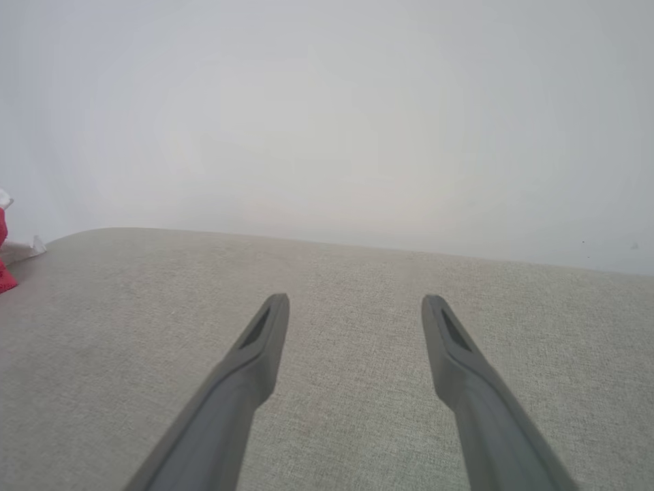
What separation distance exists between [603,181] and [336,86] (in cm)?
37.3

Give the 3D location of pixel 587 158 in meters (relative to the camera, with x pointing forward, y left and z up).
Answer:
(0.395, -0.325, 0.108)

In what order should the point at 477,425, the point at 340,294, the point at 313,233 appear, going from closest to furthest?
the point at 477,425 < the point at 340,294 < the point at 313,233

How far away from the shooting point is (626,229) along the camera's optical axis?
0.412 m

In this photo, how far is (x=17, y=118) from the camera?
31.15 inches

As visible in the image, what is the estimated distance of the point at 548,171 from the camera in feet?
1.378

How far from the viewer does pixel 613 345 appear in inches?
8.30

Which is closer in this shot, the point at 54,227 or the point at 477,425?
the point at 477,425

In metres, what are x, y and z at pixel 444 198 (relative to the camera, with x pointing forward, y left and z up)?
(0.491, -0.175, 0.069)

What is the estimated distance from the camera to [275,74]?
19.87 inches

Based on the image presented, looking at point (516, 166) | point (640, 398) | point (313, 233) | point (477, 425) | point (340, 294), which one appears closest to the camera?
point (477, 425)

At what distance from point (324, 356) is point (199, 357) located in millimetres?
90

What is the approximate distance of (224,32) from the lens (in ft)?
1.652

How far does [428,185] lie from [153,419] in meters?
0.427

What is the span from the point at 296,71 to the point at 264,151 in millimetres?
138

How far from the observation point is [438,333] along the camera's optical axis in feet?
0.285

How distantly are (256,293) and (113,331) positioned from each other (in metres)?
0.117

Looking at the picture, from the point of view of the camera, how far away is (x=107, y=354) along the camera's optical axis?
0.864 feet

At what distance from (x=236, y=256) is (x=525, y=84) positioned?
398 mm

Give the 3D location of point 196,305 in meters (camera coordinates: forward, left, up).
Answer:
(0.305, 0.113, -0.053)

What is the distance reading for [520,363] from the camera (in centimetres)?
20.8

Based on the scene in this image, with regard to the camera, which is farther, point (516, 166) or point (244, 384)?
point (516, 166)

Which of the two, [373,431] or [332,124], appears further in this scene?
[332,124]
